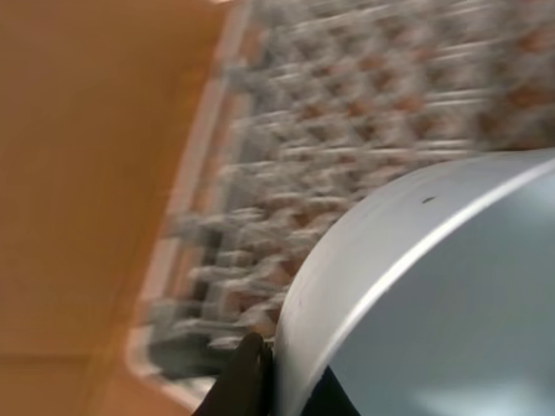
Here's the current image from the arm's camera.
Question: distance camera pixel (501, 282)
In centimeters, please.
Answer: About 12 cm

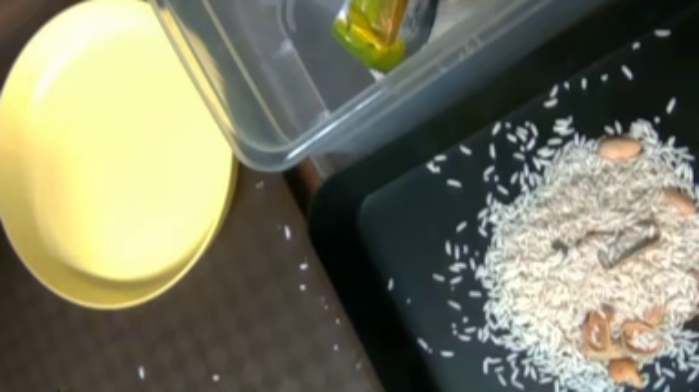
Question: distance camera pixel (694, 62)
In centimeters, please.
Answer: About 25 cm

